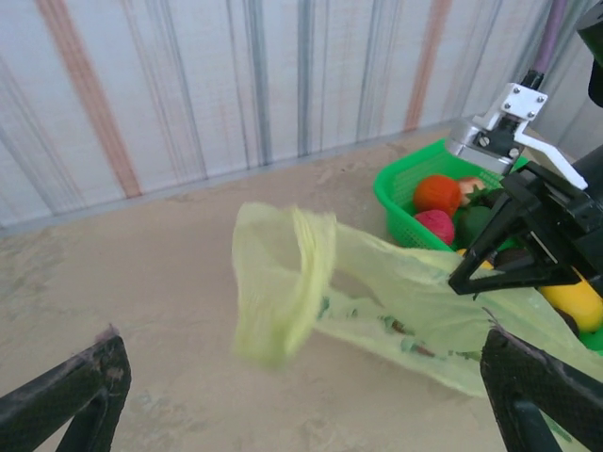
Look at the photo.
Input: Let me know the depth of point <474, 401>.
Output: 0.441 m
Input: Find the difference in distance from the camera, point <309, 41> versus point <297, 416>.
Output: 0.191 m
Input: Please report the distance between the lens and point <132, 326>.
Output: 0.504 m
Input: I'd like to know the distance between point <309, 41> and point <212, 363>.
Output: 0.526 m
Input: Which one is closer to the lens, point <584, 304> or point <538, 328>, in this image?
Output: point <538, 328>
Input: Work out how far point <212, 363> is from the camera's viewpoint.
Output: 0.471 m
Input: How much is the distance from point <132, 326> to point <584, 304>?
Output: 0.599 m
